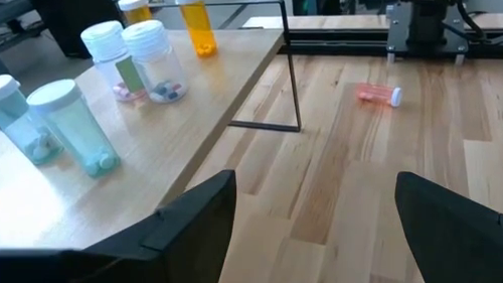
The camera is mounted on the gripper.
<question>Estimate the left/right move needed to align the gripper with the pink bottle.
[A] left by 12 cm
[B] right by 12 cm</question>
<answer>B</answer>
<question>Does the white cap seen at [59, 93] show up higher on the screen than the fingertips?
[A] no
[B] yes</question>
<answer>B</answer>
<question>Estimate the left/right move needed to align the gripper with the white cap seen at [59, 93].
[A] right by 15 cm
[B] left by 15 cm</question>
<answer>B</answer>
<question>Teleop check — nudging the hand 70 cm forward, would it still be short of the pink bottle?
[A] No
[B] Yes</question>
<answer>A</answer>
